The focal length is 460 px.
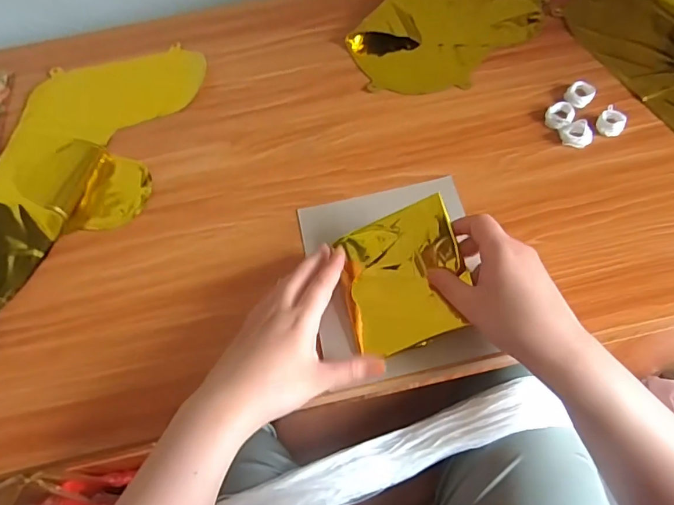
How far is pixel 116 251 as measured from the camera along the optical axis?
48.5 centimetres

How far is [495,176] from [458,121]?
3.15 inches

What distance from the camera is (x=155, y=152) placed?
539 mm

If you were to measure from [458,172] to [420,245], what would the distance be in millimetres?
117

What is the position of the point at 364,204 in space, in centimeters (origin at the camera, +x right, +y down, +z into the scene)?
(3.0, -4.8, 46.9)

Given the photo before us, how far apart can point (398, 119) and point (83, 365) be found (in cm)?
39.7

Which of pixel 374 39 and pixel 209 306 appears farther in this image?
pixel 374 39

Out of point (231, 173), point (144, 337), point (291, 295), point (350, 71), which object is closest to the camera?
point (291, 295)

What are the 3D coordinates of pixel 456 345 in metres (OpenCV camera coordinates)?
(0.104, 0.080, 0.387)

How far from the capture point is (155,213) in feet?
1.653

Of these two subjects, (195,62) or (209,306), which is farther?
(195,62)

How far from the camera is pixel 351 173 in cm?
49.7

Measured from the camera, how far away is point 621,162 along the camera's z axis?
0.455 meters

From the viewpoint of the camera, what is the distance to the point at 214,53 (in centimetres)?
62.1

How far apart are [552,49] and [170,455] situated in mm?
572

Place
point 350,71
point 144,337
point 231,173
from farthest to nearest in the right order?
point 350,71
point 231,173
point 144,337

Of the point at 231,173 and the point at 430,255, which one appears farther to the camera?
the point at 231,173

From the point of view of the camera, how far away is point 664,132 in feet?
1.534

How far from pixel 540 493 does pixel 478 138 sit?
1.299 feet

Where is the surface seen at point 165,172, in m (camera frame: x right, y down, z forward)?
(-0.183, -0.085, 0.526)

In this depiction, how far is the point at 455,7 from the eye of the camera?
59.9 cm

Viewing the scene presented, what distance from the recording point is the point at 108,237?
0.493 meters

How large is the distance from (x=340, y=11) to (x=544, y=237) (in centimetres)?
42.0
